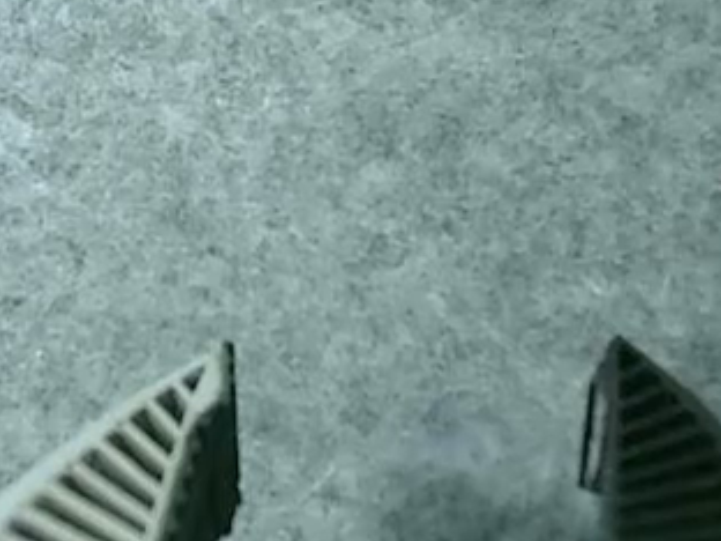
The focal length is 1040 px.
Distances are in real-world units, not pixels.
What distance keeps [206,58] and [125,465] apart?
101 millimetres

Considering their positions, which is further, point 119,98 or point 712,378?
point 119,98

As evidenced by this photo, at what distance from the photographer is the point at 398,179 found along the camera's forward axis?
175 millimetres

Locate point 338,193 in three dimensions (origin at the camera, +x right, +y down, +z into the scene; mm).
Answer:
(-4, -13, 176)

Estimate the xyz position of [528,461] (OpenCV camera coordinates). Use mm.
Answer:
(25, 28, 159)

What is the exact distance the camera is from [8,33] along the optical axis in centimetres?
19.5

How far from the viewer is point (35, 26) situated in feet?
0.640

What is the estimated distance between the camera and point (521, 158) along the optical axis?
0.173m

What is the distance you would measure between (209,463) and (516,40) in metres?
0.101

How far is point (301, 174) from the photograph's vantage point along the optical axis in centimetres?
17.8

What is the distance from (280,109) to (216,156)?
0.014 m

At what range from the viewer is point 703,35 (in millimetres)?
176

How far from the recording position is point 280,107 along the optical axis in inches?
7.18

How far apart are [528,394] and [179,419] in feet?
0.212

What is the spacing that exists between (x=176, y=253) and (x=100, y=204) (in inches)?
0.68

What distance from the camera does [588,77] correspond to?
0.176 metres

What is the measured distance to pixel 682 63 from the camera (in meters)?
0.175

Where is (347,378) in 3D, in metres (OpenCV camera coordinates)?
(-0.002, 0.017, 0.166)

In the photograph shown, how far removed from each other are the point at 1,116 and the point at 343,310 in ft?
0.246
